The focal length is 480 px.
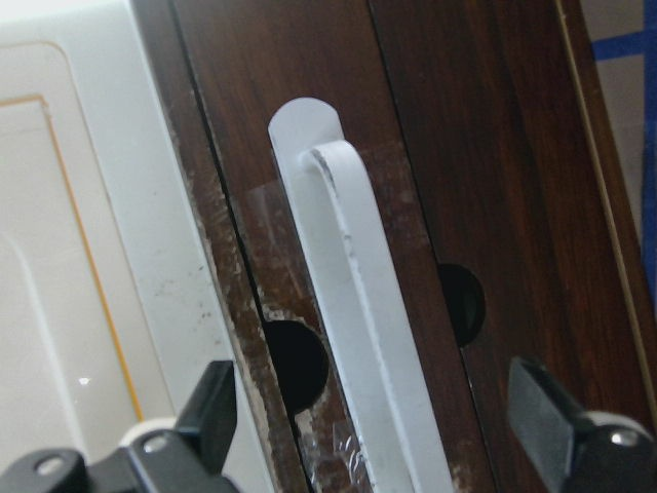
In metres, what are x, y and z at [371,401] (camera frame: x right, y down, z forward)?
(0.014, 0.062, 0.191)

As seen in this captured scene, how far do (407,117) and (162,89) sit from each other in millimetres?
101

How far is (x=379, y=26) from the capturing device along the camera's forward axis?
207mm

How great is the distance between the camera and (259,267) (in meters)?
0.188

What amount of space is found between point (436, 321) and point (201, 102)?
13.4cm

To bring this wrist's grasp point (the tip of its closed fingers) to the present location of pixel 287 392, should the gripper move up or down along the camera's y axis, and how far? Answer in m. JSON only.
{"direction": "down", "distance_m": 0.021}

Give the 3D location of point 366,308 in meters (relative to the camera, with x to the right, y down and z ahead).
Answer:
(0.010, 0.022, 0.165)

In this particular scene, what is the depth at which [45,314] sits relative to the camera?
172 mm

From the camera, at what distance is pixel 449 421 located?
213mm

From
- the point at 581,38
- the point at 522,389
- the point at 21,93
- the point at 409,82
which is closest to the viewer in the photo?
the point at 522,389

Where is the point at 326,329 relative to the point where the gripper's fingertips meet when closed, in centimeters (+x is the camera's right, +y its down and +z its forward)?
(-1.5, -0.5, 3.3)

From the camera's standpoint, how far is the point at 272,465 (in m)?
0.189

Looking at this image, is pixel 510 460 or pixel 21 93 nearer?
pixel 21 93

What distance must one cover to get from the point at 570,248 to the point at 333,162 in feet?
0.449

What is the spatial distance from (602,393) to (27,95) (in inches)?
11.09

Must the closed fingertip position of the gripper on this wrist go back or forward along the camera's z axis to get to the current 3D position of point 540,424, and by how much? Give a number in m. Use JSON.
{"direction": "back", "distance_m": 0.037}

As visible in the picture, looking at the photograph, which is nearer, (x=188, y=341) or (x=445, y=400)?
(x=188, y=341)

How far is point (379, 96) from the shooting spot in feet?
0.676

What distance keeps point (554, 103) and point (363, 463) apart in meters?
0.187

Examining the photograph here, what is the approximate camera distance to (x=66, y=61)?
6.87 inches

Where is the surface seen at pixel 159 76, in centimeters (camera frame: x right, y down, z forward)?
(-6.7, -6.3, 18.1)

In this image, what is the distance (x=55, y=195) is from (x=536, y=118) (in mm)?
208

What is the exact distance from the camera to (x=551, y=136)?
0.231 metres

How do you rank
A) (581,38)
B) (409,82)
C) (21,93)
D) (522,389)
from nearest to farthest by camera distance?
(522,389) → (21,93) → (409,82) → (581,38)

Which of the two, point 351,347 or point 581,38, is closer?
point 351,347

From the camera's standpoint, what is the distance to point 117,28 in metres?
0.179

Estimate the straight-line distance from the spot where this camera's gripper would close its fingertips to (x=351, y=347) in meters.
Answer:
0.032
